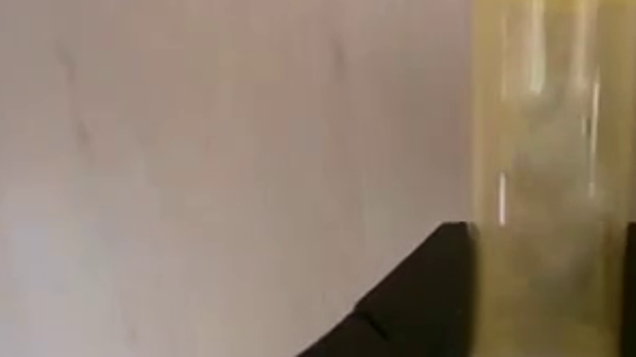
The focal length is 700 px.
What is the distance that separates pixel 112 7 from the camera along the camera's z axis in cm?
16.2

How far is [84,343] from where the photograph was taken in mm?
185

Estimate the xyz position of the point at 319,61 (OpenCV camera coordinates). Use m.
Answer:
(0.001, -0.024, 0.143)

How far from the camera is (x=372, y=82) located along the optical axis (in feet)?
0.46

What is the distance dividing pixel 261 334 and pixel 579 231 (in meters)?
0.09

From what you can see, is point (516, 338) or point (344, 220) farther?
point (344, 220)

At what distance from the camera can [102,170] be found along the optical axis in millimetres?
172

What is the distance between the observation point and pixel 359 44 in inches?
5.46

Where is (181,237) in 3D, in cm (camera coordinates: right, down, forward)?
(-2.9, 1.3, 16.7)

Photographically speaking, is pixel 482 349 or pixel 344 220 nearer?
pixel 482 349

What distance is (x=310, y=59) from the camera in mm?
144

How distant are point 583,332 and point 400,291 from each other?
33mm

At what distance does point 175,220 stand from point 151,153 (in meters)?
0.02

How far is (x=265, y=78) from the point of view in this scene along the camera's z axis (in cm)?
14.9

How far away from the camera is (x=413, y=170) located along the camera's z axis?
14.0 cm

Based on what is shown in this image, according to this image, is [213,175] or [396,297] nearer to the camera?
[396,297]

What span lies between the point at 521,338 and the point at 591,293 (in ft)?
0.04

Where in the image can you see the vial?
(557, 149)
